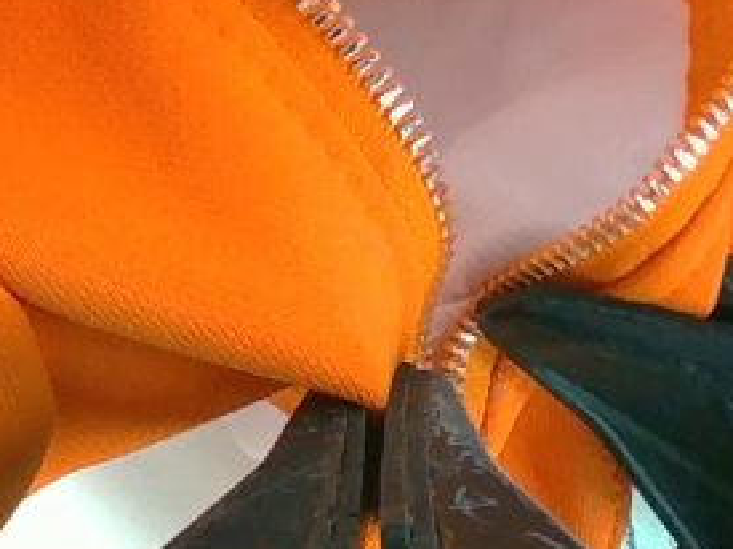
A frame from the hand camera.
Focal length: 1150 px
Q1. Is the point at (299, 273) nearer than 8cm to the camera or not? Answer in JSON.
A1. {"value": false}

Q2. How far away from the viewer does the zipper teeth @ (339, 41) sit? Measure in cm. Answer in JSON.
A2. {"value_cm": 12}

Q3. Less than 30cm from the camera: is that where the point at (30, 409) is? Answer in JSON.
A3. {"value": true}

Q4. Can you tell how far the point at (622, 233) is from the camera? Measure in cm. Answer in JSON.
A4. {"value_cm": 15}

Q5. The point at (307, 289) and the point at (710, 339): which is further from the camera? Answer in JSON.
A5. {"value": "point at (710, 339)"}

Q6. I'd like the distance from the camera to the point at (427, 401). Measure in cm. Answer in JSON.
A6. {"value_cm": 12}

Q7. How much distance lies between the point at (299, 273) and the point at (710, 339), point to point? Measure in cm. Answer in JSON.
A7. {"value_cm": 6}

